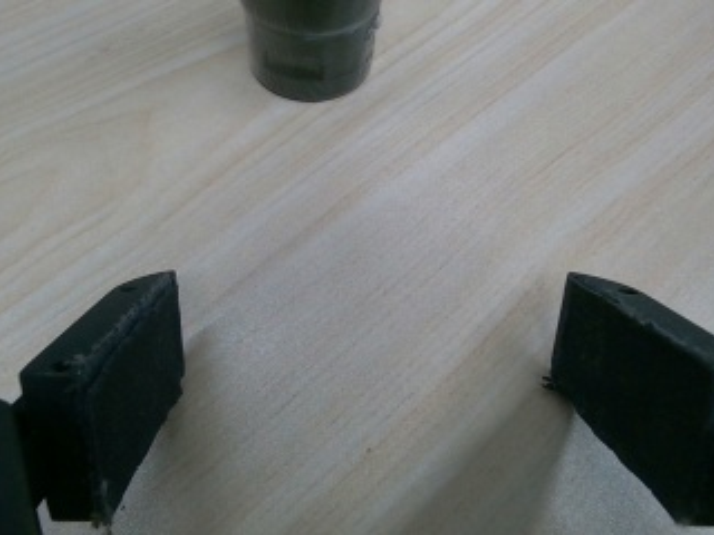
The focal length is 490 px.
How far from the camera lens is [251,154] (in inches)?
5.16

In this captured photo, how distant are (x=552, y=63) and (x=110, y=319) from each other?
149 mm

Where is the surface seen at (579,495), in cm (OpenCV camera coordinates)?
(4.3, 4.5, 9.7)

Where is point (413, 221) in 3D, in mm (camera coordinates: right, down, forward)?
(14, -12, 124)

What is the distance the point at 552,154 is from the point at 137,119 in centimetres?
11.7

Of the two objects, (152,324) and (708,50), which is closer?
(152,324)

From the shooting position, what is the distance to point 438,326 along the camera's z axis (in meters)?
0.111

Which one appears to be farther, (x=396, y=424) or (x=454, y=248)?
(x=454, y=248)

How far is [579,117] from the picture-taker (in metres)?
0.145

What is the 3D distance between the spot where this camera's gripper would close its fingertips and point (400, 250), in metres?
0.016

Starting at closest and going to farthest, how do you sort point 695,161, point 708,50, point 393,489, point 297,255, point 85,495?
point 85,495
point 393,489
point 297,255
point 695,161
point 708,50

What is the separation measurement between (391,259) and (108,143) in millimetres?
85

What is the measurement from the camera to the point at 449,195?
0.129m

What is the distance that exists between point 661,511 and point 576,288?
0.048 metres

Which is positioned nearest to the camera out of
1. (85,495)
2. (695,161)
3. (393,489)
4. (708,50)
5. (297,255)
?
(85,495)

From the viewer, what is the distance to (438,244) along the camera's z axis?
0.122 meters

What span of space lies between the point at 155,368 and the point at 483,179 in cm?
9.5

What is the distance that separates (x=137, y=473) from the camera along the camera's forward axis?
0.093m

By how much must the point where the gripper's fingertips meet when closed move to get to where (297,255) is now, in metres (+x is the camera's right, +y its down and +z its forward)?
(-0.017, -0.011, 0.004)

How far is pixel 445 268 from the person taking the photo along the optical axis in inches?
4.66

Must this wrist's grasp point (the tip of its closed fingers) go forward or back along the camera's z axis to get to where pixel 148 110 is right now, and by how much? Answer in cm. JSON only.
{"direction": "forward", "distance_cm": 2.3}

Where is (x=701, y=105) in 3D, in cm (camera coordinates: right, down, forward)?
(10.2, -4.8, 15.0)

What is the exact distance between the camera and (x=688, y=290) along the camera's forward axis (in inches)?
4.71

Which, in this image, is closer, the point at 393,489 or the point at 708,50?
the point at 393,489

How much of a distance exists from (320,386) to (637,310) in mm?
60

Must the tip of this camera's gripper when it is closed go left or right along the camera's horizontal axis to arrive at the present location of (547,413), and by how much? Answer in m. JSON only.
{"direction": "right", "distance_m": 0.038}

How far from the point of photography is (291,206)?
0.124 metres
